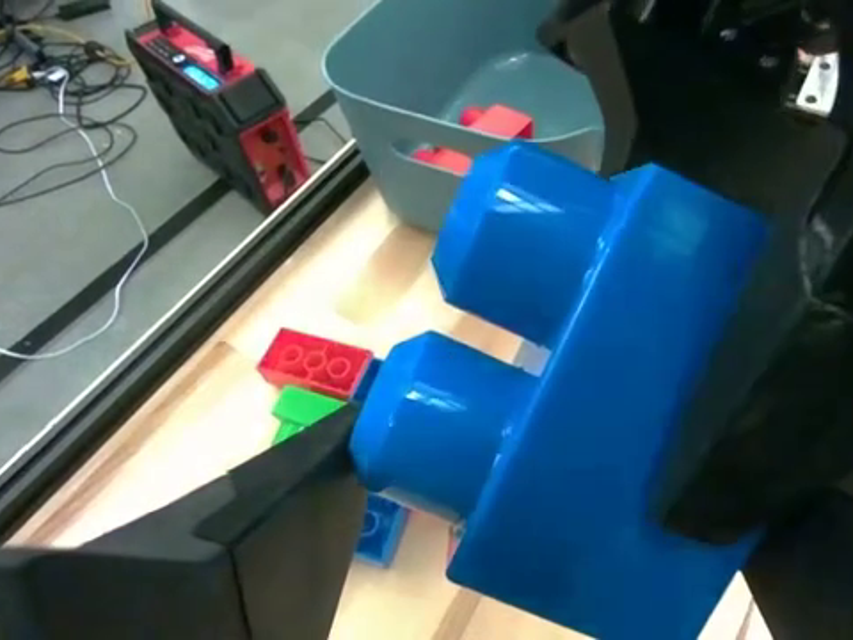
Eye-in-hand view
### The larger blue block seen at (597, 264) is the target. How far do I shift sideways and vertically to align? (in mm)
Right: 4 millimetres, up: 38 millimetres.

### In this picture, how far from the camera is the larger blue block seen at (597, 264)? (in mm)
72 millimetres.

